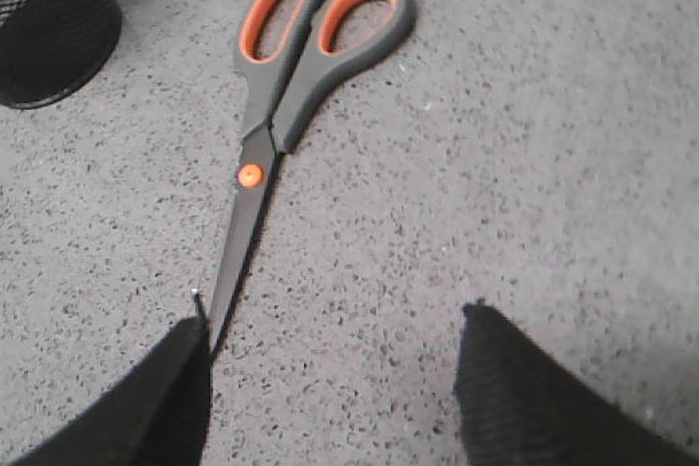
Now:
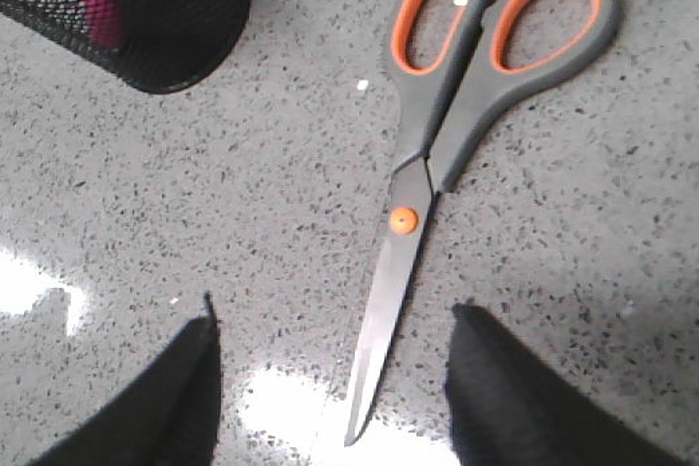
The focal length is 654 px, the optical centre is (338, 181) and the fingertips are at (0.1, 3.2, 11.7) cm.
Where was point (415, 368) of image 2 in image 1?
[262, 298]
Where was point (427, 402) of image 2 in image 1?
[272, 324]
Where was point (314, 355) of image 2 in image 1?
[169, 304]
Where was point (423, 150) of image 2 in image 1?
[267, 118]
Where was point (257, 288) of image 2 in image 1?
[117, 257]
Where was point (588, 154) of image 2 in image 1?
[396, 113]
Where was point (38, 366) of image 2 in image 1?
out of view
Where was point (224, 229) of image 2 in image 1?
[87, 212]
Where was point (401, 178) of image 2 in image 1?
[249, 144]
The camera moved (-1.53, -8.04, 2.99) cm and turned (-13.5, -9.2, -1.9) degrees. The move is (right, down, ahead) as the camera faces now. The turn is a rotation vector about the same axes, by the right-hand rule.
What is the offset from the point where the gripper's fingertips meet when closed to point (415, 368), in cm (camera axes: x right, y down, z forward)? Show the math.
Same point in image 1: (262, 298)
Lens distortion: small
Corrected for the turn = (262, 298) rotated by (13.5, 9.2, 1.9) degrees = (367, 141)
Shift in y = 141 - 368 = -227 px
Pixels from centre = 141 - 181 = -40 px
Depth = (focal length * move down - pixels from centre * move ahead) / shift = (654 * (-8.04) - (-40) * 2.99) / (-227) = (-5258.16 - (-119.6)) / (-227) = -5138.56 / (-227) = 22.6 cm
Right of the camera = (x - centre x) * depth / focal length = (415 - 338) * 22.6 / 654 = 2.7 cm
Down from the camera = (y - centre y) * depth / focal length = (368 - 181) * 22.6 / 654 = 6.5 cm
From the fingertips = (right, down, depth) - fingertips = (2.7, 6.5, 22.6) - (0.1, 3.2, 11.7) = (2.6, 3.3, 10.9) cm
Would closing now pinch that exact spot? no
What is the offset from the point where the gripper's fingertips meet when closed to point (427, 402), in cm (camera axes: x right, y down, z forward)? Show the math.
Same point in image 1: (272, 324)
Lens distortion: small
Corrected for the turn = (272, 324) rotated by (13.5, 9.2, 1.9) degrees = (376, 167)
Shift in y = 167 - 402 = -235 px
Pixels from centre = 167 - 181 = -14 px
Depth = (focal length * move down - pixels from centre * move ahead) / shift = (654 * (-8.04) - (-14) * 2.99) / (-235) = (-5258.16 - (-41.86)) / (-235) = -5216.3 / (-235) = 22.2 cm
Right of the camera = (x - centre x) * depth / focal length = (427 - 338) * 22.2 / 654 = 3.0 cm
Down from the camera = (y - centre y) * depth / focal length = (402 - 181) * 22.2 / 654 = 7.5 cm
From the fingertips = (right, down, depth) - fingertips = (3.0, 7.5, 22.2) - (0.1, 3.2, 11.7) = (2.9, 4.3, 10.5) cm
Would closing now pinch that exact spot? no
